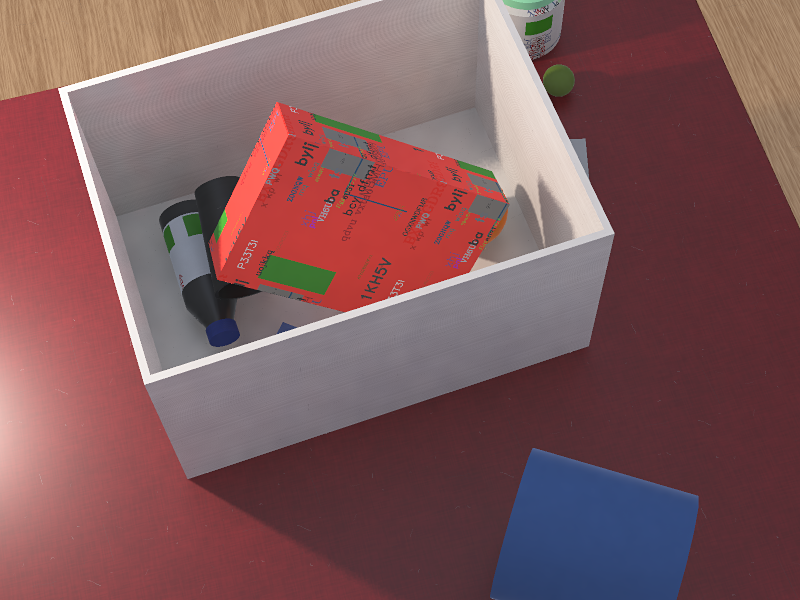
the box at 350,215 camera distance (metres): 1.24
3D dist pixel 325,313 to the box at 350,215 (metres): 0.17
Euclidean distance the bottle at 197,273 to the ball at 558,80 (metres): 0.43
pixel 325,313 distance from lens (metres): 1.39
true distance pixel 173,79 to pixel 469,140 (metres): 0.34
depth reading for the ball at 558,80 (metres): 1.47
